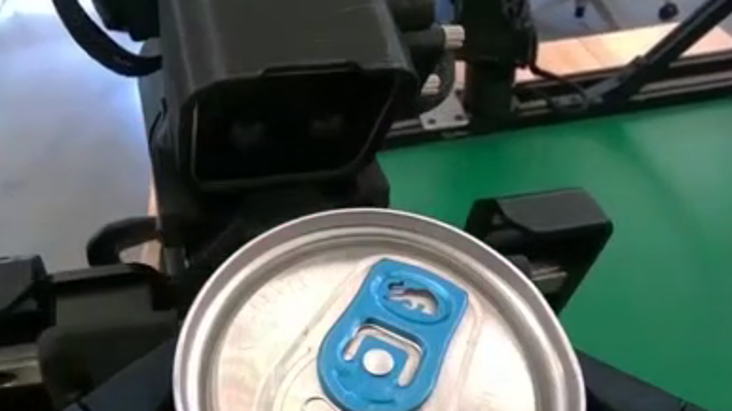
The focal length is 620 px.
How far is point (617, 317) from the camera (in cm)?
54.8
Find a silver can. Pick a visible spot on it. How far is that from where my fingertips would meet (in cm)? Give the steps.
Where the fingertips would meet: at (362, 356), depth: about 11.0 cm
Silver can: at (382, 393), depth: about 7.8 cm
Forward = object depth - fingertip depth = 7.8 - 11.0 = -3.2 cm
Right of the fingertips: about 0.0 cm
Down from the fingertips: about -0.1 cm
Total distance = sqrt(forward^2 + right^2 + down^2) = sqrt((-3.2)^2 + 0.0^2 + (-0.1)^2) = 3.2 cm
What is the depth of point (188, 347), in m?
0.08
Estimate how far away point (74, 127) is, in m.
2.59
